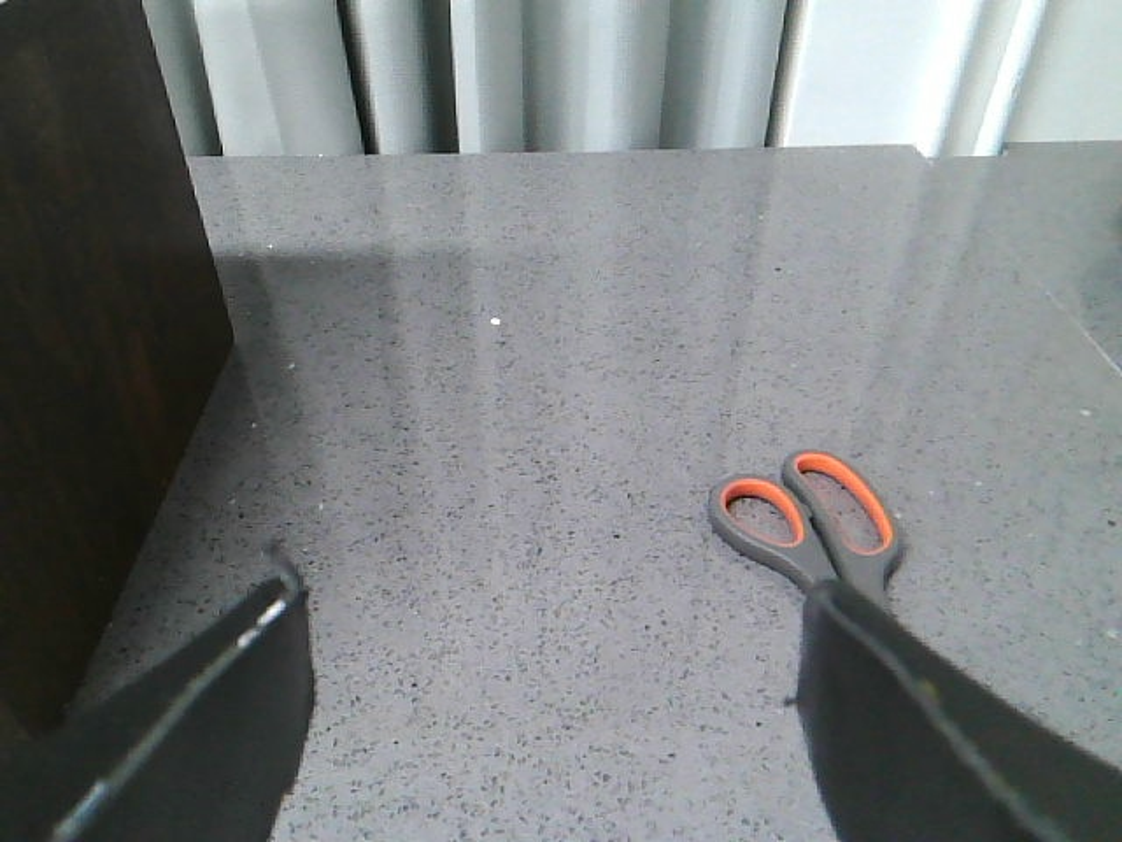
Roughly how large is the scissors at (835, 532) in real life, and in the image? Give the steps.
True size ≈ 7.8 cm
Opposite edges: (737, 474), (895, 568)
Size in pixels = √((895 - 737)² + (568 - 474)²) = 184 px
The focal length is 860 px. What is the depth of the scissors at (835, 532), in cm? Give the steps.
Distance = focal length × true size / size in pixels = 860 × 7.8 / 184 = 36.5 cm
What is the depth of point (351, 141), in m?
0.700
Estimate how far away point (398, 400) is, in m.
0.457
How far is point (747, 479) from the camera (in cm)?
39.7
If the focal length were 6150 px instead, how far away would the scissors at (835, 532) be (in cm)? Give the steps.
Distance = focal length × true size / size in pixels = 6150 × 7.8 / 184 = 260.7 cm
